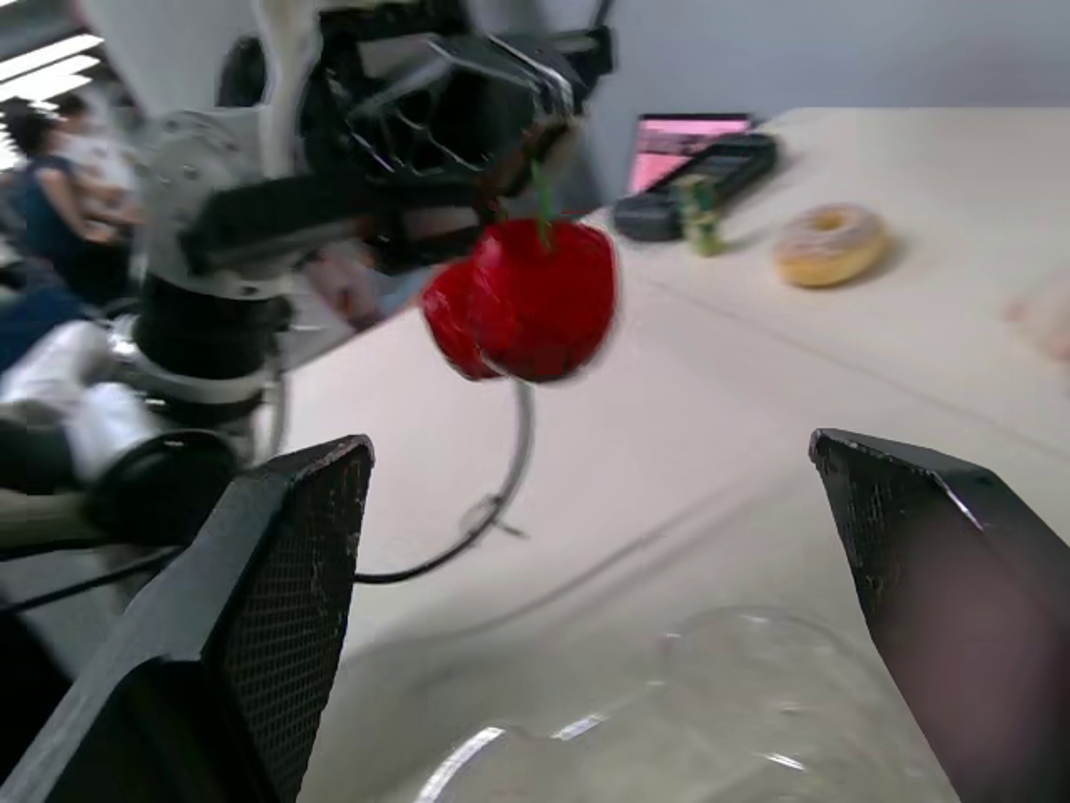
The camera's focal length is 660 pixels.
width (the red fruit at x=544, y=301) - 2.4 centimetres
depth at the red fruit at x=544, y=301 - 10.2 centimetres
